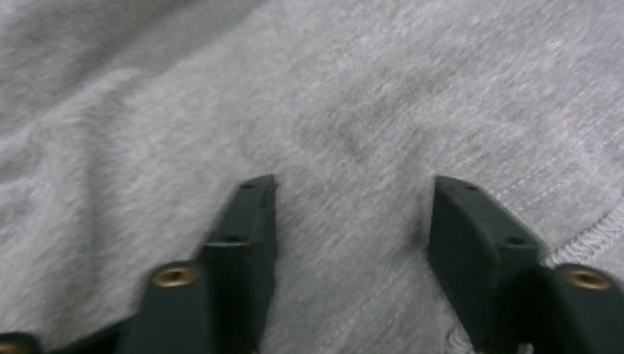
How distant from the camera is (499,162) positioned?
0.11m

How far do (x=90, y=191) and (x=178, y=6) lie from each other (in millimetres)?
76

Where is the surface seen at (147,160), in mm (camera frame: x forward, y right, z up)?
(112, -45, 5)

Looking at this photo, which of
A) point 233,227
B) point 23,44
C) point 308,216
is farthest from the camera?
point 23,44

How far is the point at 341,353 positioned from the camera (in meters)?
0.09

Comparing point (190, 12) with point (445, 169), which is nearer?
point (445, 169)

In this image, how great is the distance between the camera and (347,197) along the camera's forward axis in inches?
4.08

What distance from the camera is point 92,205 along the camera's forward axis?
0.336 feet

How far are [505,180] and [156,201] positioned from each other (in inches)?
3.51

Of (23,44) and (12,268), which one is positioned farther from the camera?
(23,44)

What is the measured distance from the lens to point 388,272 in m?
0.10

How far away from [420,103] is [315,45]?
0.04 m

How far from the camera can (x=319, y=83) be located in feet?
0.41

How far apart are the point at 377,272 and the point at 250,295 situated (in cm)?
3.4

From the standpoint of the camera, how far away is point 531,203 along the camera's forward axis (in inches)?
3.92

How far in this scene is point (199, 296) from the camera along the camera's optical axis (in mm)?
64

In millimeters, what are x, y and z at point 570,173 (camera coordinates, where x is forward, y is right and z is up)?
(103, 66, 1)

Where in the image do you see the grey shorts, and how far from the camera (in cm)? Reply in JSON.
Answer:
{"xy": [293, 81], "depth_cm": 12.6}
